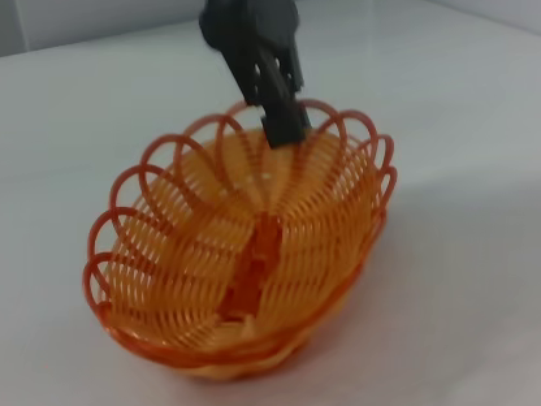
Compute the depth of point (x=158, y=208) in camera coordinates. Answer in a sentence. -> Measured from the camera, point (x=158, y=208) is 37.6 centimetres away.
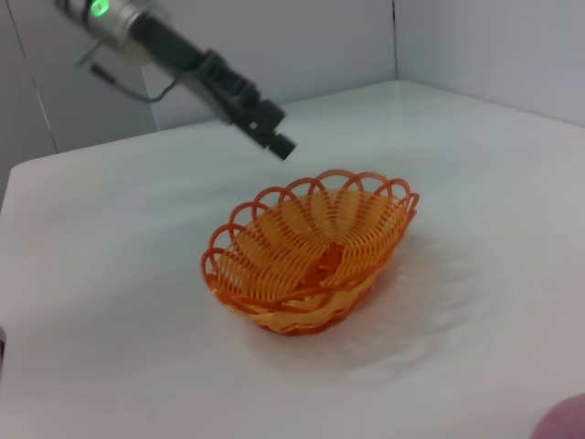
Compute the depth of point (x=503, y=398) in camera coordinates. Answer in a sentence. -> Measured from the camera, point (x=503, y=398) is 26.3 centimetres away.
